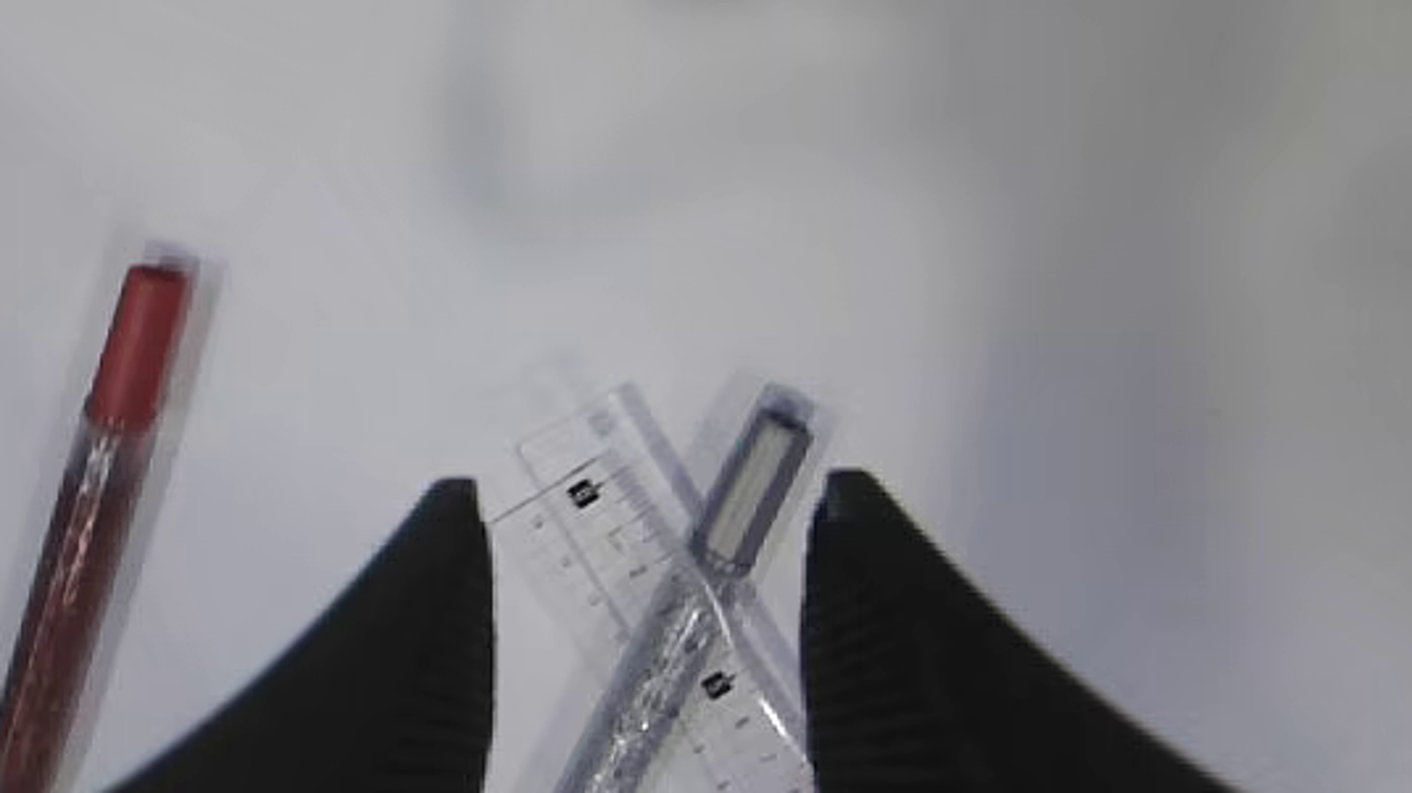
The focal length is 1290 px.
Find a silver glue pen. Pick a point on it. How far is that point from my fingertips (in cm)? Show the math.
Where the fingertips would meet: pixel (644, 511), depth ≈ 12.1 cm
Silver glue pen: pixel (659, 670), depth ≈ 26.0 cm
Forward = object depth - fingertip depth = 26.0 - 12.1 = 13.9 cm
Right of the fingertips ≈ 0.2 cm
Down from the fingertips ≈ 6.1 cm
Total distance = √(forward² + right² + down²) = √(13.9² + 0.2² + 6.1²) = 15.2 cm
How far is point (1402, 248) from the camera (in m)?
0.250
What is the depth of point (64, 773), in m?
0.288
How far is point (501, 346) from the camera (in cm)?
26.5
